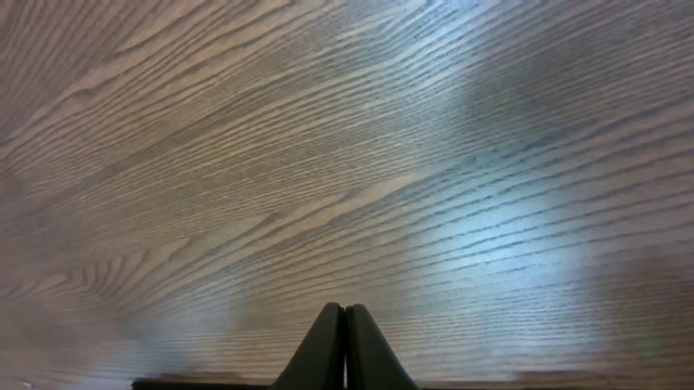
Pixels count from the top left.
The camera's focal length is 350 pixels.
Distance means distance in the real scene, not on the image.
Operator: how far between pixel 236,93 and pixel 202,132
Robot: ~50 mm
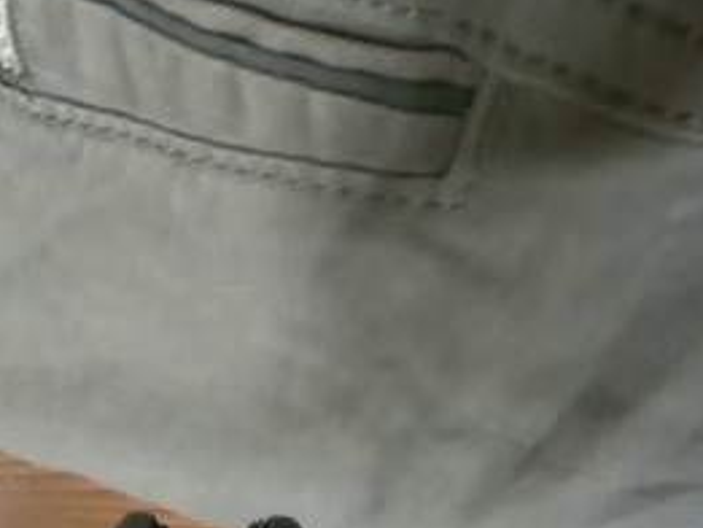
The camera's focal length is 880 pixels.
Operator: how far between pixel 564,346 and pixel 513,459
Robot: ~27 mm
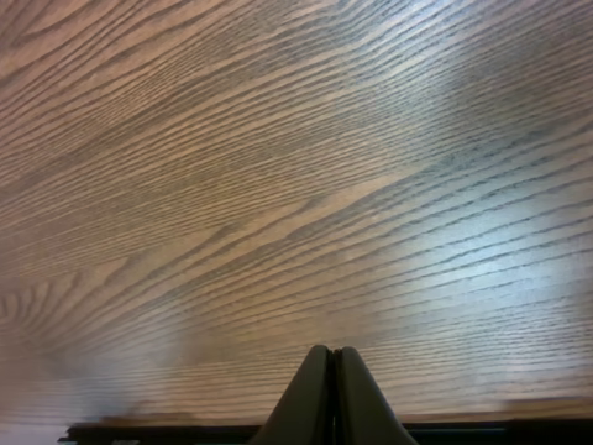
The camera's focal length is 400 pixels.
Operator: how far between pixel 4,55 and pixel 386,181
Robot: ~270 mm
